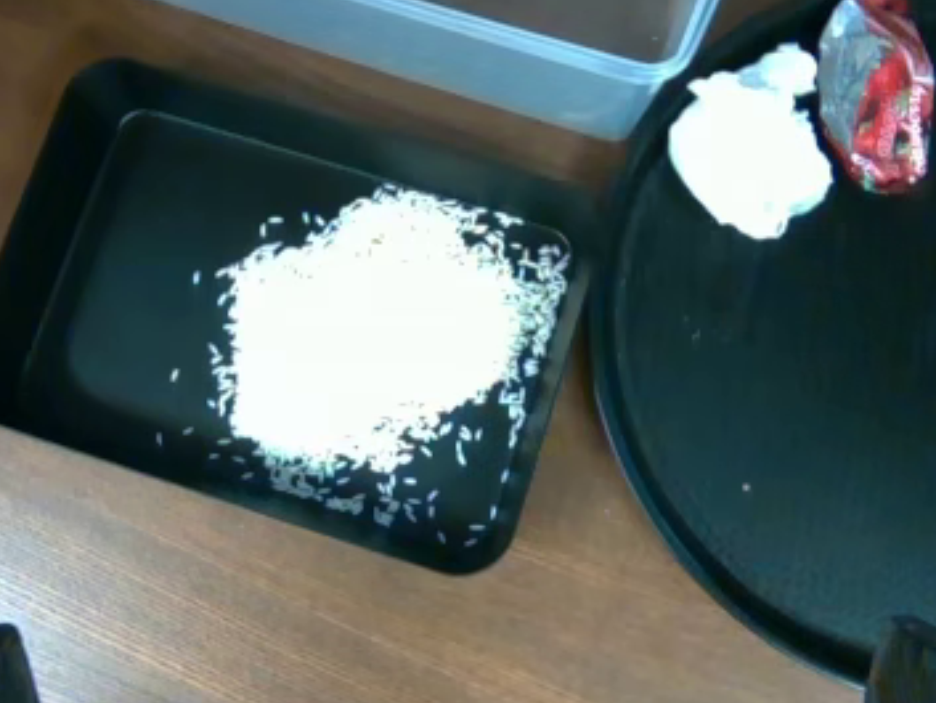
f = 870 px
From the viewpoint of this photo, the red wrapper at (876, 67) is 41 centimetres away.
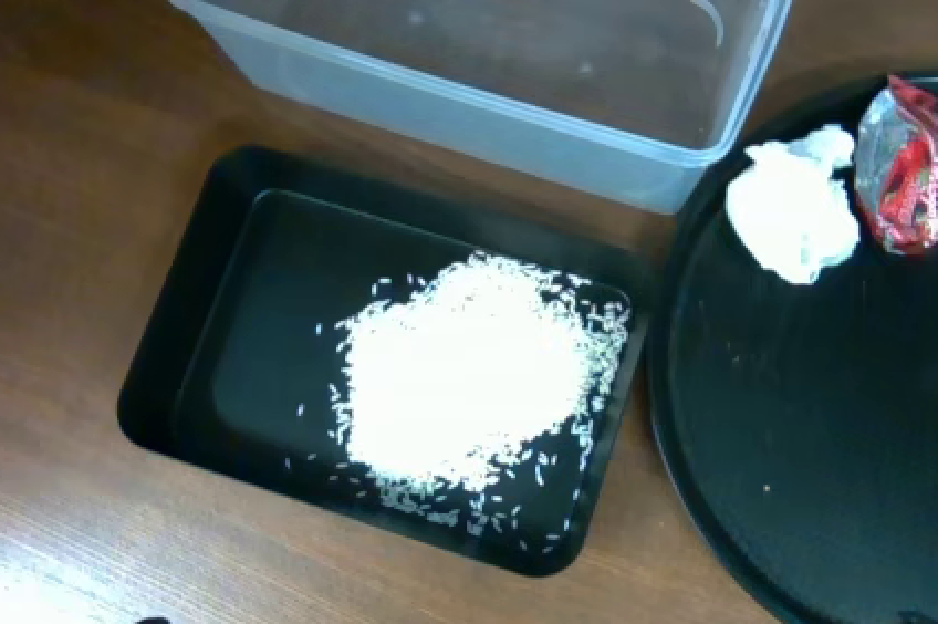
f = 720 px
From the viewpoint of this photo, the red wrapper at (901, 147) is 40 centimetres away.
